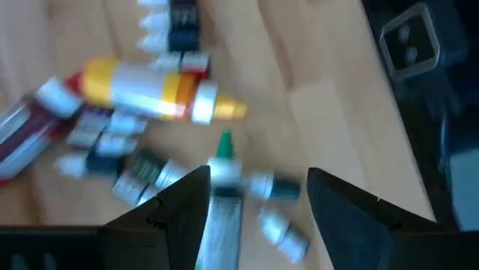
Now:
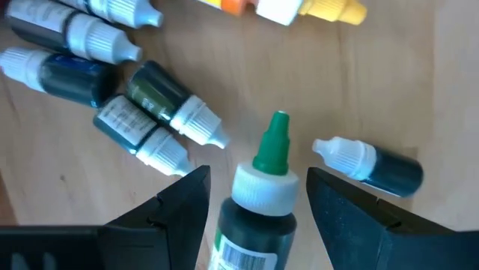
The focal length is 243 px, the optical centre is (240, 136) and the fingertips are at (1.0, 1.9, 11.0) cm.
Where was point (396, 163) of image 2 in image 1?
[285, 182]
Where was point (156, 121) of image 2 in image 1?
[147, 182]
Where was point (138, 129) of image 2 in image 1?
[137, 189]
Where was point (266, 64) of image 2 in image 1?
[203, 142]
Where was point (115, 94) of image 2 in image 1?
[122, 173]
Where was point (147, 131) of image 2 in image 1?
[142, 189]
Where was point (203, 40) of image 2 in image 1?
[169, 135]
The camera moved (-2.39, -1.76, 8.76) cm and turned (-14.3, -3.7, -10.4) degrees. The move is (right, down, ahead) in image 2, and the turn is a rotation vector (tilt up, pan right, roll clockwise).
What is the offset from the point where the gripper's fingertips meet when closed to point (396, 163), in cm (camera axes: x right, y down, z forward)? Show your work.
In image 1: (285, 182)
Lens distortion: small
Without the rotation = (285, 182) rotated by (14.3, 3.7, 10.4) degrees = (297, 130)
Parallax in x = 297 - 396 = -99 px
Pixels from centre = 297 - 240 = 57 px
Depth = (focal length * move right - pixels from centre * move ahead) / parallax = (243 * (-2.39) - 57 * 8.76) / (-99) = (-580.77 - 499.32) / (-99) = -1080.09 / (-99) = 10.9 cm
Right of the camera = (x - centre x) * depth / focal length = (396 - 240) * 10.9 / 243 = 7.0 cm
Down from the camera = (y - centre y) * depth / focal length = (163 - 136) * 10.9 / 243 = 1.2 cm
From the fingertips = (right, down, depth) - fingertips = (7.0, 1.2, 10.9) - (1.0, 1.9, 11.0) = (6.0, -0.7, -0.1) cm
Between the fingers? no
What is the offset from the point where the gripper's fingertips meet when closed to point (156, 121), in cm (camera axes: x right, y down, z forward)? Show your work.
In image 1: (147, 182)
Lens distortion: small
Without the rotation = (147, 182) rotated by (14.3, 3.7, 10.4) degrees = (164, 105)
Parallax in y = 105 - 121 = -16 px
Pixels from centre = 105 - 136 = -31 px
Depth = (focal length * move down - pixels from centre * move ahead) / parallax = (243 * (-1.76) - (-31) * 8.76) / (-16) = (-427.68 - (-271.56)) / (-16) = -156.12 / (-16) = 9.8 cm
Right of the camera = (x - centre x) * depth / focal length = (156 - 240) * 9.8 / 243 = -3.4 cm
Down from the camera = (y - centre y) * depth / focal length = (121 - 136) * 9.8 / 243 = -0.6 cm
From the fingertips = (right, down, depth) - fingertips = (-3.4, -0.6, 9.8) - (1.0, 1.9, 11.0) = (-4.4, -2.5, -1.2) cm
Between the fingers? no
